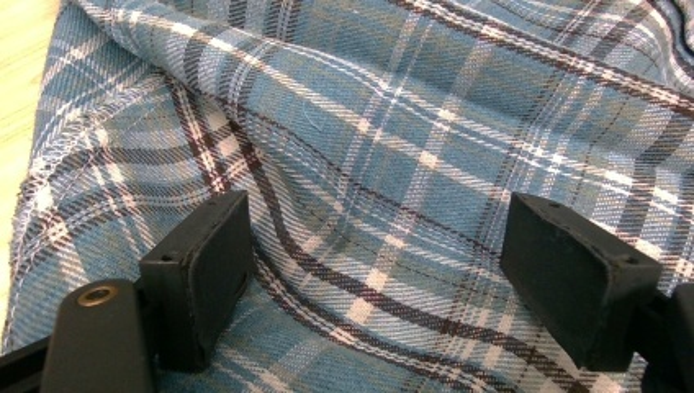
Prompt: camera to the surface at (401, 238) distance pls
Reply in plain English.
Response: 95 millimetres from the camera.

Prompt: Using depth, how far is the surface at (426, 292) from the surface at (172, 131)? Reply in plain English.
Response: ~88 millimetres

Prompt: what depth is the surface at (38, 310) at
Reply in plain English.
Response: That's 64 millimetres.

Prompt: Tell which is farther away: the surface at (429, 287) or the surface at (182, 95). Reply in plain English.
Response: That's the surface at (182, 95).

